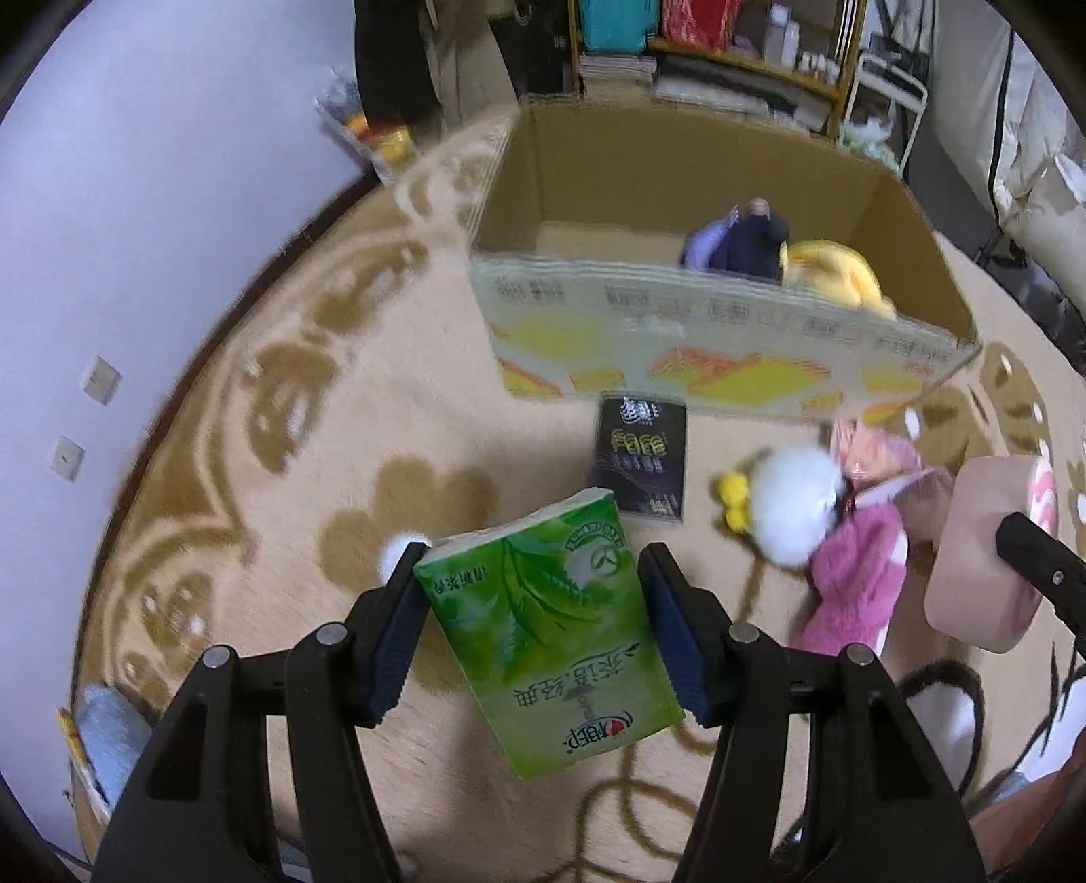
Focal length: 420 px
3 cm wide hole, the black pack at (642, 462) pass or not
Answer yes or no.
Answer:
no
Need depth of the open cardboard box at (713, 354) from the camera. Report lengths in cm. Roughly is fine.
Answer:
Roughly 17 cm from the viewpoint.
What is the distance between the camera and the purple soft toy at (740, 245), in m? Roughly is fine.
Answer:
Close to 0.16 m.
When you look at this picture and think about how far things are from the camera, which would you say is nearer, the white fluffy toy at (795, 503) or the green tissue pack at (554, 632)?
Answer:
The green tissue pack sits closer.
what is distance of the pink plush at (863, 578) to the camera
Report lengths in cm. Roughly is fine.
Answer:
14 cm, roughly.
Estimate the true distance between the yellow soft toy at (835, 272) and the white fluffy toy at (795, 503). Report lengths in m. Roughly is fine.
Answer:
I get 0.12 m.
